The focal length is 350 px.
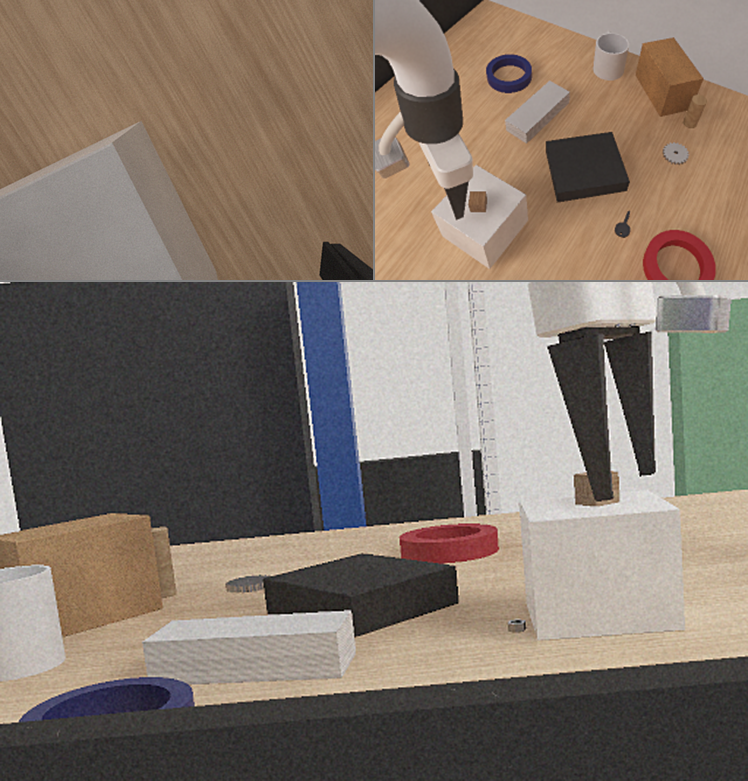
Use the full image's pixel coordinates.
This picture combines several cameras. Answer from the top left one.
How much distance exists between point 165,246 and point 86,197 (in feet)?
0.11

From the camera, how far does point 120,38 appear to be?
202mm

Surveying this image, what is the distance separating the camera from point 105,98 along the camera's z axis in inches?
8.15

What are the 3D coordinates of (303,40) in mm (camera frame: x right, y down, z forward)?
(69, -59, 204)

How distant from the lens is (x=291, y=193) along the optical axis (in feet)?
0.71

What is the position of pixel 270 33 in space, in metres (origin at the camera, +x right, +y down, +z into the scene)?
(0.049, -0.063, 0.203)

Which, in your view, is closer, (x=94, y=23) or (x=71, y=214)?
(x=71, y=214)

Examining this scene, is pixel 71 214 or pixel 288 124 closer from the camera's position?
pixel 71 214

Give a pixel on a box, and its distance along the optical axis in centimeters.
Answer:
[92, 225], 12.3 centimeters

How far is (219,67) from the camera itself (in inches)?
8.09

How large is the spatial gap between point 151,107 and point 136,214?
0.10 m

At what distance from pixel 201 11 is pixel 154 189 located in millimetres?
110

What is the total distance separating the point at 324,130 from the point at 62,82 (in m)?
0.16

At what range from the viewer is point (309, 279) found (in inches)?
8.86

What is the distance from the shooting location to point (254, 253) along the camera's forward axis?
0.22 meters

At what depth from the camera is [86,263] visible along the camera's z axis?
12.5 centimetres

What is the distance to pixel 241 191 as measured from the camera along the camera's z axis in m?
0.22
